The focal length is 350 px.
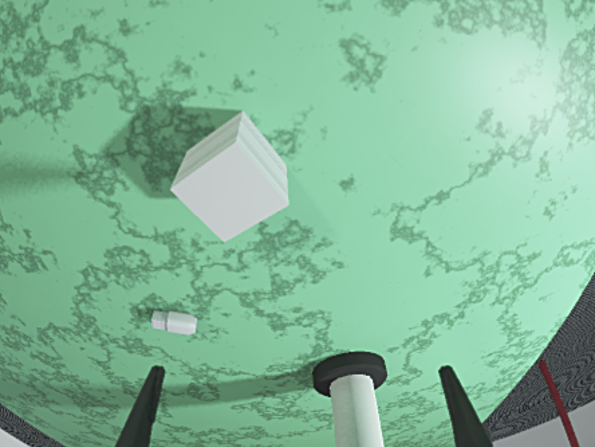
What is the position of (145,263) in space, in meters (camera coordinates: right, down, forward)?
(-0.127, 0.034, 0.274)

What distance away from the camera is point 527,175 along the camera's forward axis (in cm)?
23.9

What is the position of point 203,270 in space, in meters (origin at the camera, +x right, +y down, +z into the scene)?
(-0.078, 0.039, 0.281)

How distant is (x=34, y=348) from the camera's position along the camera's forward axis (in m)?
0.367

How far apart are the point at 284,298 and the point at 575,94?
0.299 metres

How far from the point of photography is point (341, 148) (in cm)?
22.1

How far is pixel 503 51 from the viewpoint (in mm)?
180

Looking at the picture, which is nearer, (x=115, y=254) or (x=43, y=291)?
(x=115, y=254)

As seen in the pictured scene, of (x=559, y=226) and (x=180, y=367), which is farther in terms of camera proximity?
(x=180, y=367)

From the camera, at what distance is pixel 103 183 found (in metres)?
0.224

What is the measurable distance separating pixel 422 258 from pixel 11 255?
38.7 centimetres

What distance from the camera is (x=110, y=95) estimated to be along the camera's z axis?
18.6 cm

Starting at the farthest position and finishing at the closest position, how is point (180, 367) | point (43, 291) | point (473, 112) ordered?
1. point (180, 367)
2. point (43, 291)
3. point (473, 112)

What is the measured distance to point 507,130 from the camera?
21.5 centimetres

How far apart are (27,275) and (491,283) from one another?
473 millimetres

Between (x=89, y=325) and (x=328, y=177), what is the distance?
0.304 meters

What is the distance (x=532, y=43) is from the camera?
0.175 metres
